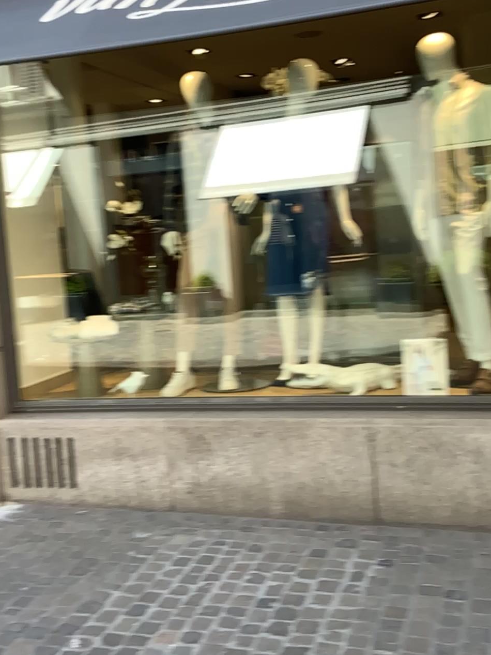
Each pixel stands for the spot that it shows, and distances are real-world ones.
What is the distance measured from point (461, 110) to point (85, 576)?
3.02 metres

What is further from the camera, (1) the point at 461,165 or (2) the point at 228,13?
(1) the point at 461,165

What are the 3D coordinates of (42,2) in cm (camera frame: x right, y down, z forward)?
(-102, -163, 407)

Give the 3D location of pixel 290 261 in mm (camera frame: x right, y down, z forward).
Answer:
(254, -368, 4649)

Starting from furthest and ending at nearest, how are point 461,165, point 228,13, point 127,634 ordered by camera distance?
point 461,165, point 228,13, point 127,634

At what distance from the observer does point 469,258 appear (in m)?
4.38

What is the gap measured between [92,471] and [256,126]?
7.17 ft

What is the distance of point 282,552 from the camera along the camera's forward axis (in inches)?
152

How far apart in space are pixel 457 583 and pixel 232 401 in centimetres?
151

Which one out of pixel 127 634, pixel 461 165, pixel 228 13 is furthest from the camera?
pixel 461 165

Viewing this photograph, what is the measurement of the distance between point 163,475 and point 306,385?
907 millimetres

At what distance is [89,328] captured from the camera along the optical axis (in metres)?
4.91

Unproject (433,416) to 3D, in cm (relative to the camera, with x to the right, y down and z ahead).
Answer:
(92, 43, 407)

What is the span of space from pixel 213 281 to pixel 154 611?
6.87 ft

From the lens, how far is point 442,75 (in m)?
4.39

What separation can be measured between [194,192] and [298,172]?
653mm

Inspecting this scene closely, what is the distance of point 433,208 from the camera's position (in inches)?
173

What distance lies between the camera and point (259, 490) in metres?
4.34

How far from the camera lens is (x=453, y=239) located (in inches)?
171

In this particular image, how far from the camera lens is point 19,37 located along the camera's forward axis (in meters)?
3.86

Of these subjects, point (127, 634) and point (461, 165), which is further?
point (461, 165)

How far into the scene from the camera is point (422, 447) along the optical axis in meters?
4.08
